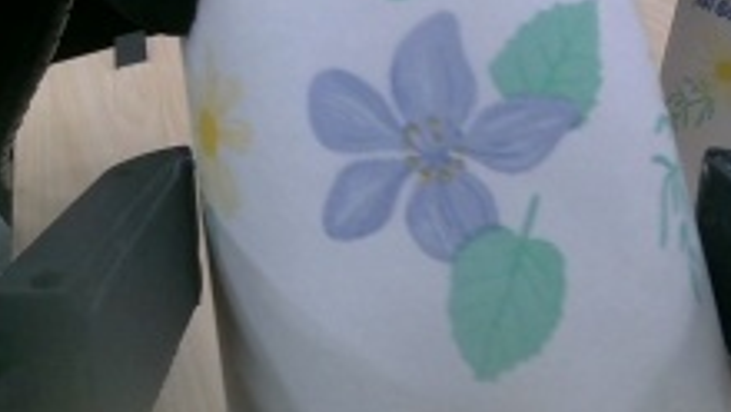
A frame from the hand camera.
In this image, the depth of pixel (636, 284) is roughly 7.6 cm.
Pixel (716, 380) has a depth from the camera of 8.1 cm.
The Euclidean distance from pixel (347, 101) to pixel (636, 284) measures 3.6 cm.
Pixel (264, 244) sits 7.7 cm from the camera.
